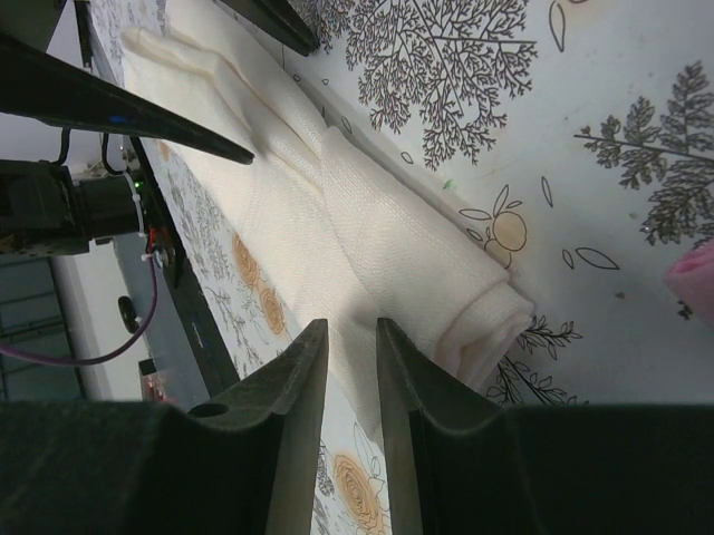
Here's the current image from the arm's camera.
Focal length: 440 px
Depth reading at point (383, 314)? Answer in centimeters.
14.4
Determine the distance from point (630, 176) to point (311, 128). Answer in centimeters.
10.7
Is it the case that point (630, 176) is closer to the camera than point (180, 135)? Reply YES or NO.
YES
What depth does the camera see point (456, 272) at? Answer in centimeters.
11.6
What's the camera's distance to point (543, 64)? Answer in centimeters.
9.2
